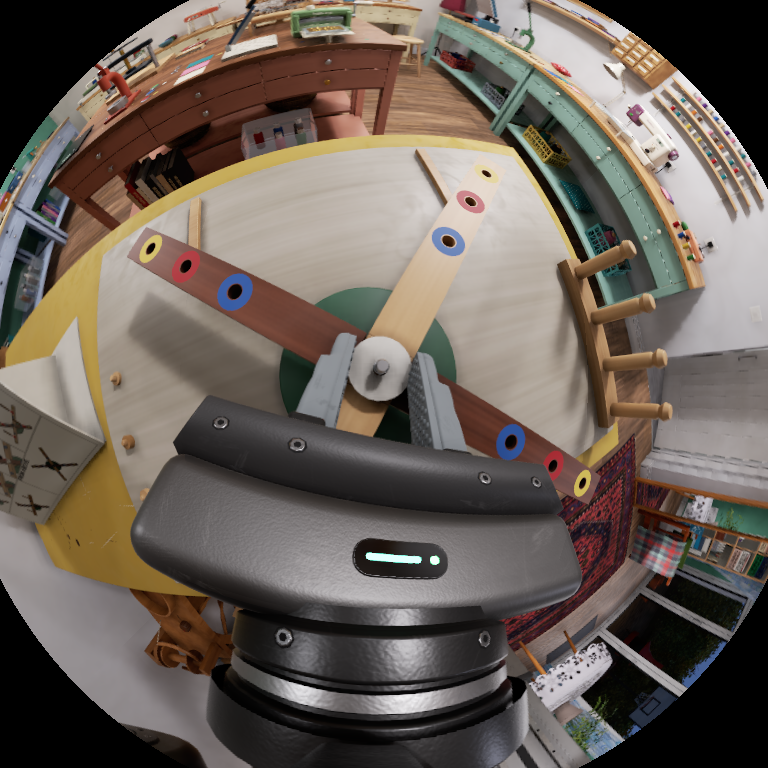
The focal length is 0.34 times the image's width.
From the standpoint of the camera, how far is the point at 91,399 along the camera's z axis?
6.77 inches

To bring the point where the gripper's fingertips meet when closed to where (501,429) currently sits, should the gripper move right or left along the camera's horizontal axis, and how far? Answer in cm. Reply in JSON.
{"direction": "right", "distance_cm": 8.4}

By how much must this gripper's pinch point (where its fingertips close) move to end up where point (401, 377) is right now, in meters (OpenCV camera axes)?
(0.011, 0.012, 0.000)

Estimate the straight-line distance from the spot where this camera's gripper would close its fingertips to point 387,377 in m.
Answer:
0.012

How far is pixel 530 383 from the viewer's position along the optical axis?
0.241 m

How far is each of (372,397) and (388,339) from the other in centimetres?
3.5

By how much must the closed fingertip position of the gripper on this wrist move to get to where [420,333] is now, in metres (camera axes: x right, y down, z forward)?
(0.024, -0.017, 0.011)

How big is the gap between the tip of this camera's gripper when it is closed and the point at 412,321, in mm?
33

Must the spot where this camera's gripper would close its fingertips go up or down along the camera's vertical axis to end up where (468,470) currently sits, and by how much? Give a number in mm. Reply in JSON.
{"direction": "down", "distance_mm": 39}

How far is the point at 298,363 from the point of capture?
198 mm

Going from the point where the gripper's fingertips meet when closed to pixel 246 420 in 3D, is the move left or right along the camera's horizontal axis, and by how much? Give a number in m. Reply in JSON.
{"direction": "left", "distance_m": 0.034}

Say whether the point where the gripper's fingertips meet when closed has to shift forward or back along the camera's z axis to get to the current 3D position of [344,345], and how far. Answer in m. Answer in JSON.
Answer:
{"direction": "back", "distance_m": 0.023}

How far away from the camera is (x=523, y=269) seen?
0.246m

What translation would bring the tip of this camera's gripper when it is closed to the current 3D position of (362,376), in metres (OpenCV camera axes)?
(-0.012, 0.011, -0.003)

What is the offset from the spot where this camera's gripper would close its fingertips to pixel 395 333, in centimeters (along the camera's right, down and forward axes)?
(0.8, -1.6, 0.8)

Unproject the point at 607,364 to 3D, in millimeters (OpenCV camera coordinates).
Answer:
(272, -24, 233)

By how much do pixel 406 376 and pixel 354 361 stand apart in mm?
32

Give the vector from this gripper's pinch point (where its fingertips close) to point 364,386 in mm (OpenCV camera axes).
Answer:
(-10, 17, -3)

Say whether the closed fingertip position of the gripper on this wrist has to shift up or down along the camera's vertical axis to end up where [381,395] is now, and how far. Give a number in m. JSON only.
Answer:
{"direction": "down", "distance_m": 0.022}

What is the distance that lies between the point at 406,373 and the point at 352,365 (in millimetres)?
32
